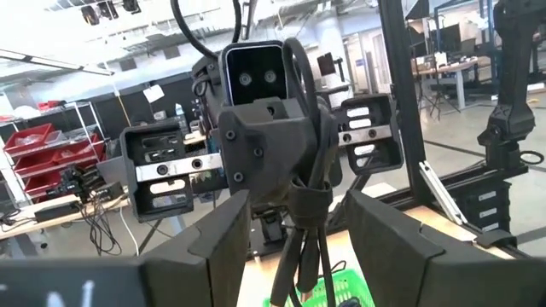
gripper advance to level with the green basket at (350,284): 0.237 m.
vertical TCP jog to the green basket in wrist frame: Down by 0.277 m.
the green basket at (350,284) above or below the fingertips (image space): Below.
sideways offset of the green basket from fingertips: Right by 0.105 m.
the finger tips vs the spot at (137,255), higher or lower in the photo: Higher.
